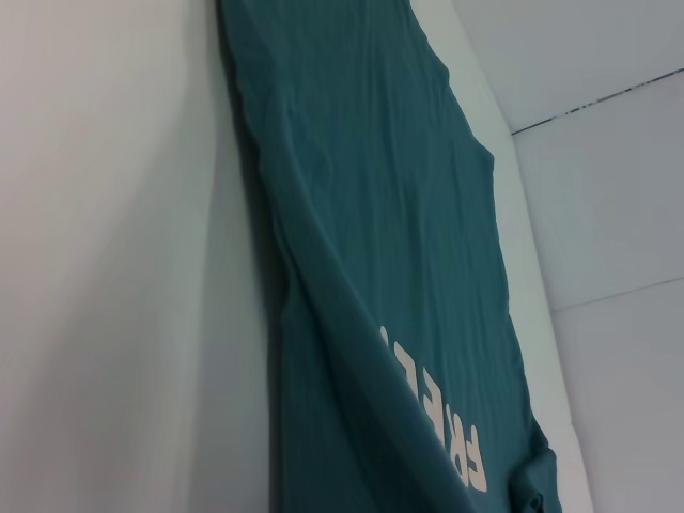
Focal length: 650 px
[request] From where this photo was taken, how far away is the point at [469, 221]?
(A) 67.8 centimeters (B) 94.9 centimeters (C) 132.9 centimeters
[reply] A
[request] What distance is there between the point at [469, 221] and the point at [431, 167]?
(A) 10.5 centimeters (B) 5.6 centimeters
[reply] A
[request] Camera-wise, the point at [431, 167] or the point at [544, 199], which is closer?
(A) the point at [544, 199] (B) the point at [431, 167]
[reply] B
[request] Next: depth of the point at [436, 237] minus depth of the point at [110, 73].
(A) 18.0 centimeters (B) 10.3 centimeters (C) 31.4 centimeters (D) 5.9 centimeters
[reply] C
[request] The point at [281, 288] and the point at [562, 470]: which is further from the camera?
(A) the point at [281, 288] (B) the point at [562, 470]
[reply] B
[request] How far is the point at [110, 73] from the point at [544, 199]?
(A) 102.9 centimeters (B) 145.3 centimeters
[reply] A
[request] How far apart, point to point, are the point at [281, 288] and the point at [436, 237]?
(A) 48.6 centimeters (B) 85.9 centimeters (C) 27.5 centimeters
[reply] C
